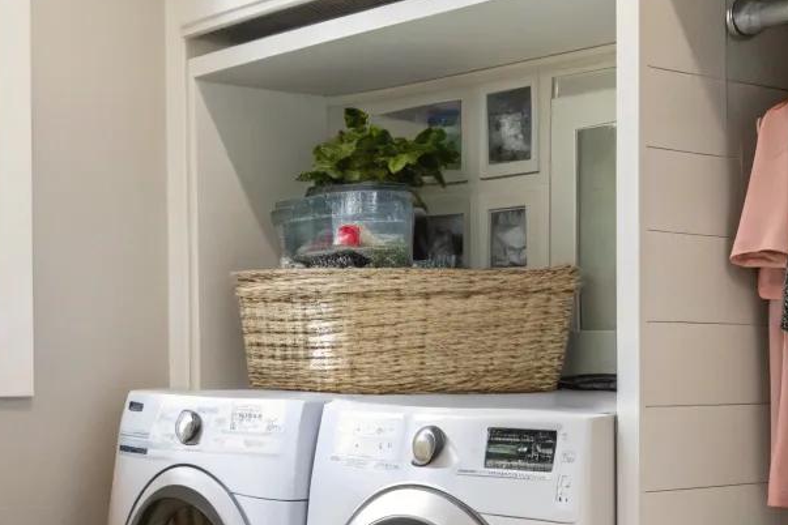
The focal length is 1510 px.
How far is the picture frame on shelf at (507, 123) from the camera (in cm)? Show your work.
Edge pixels: (506, 84), (510, 174)
Real span: about 18.1 cm
Span in the image = sqrt((510 - 506)^2 + (174 - 84)^2) = 90 px
Distance = focal length * real span / span in the image = 1510 * 18.1 / 90 = 303.7 cm
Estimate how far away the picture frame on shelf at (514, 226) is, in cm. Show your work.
Edge pixels: (509, 177), (509, 268)
Real span: about 18.1 cm
Span in the image = 268 - 177 = 91 px
Distance = focal length * real span / span in the image = 1510 * 18.1 / 91 = 300.3 cm
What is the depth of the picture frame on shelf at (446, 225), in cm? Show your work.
Edge pixels: (449, 181), (448, 268)
Real span: about 17.9 cm
Span in the image = sqrt((449 - 448)^2 + (268 - 181)^2) = 87 px
Distance = focal length * real span / span in the image = 1510 * 17.9 / 87 = 310.7 cm
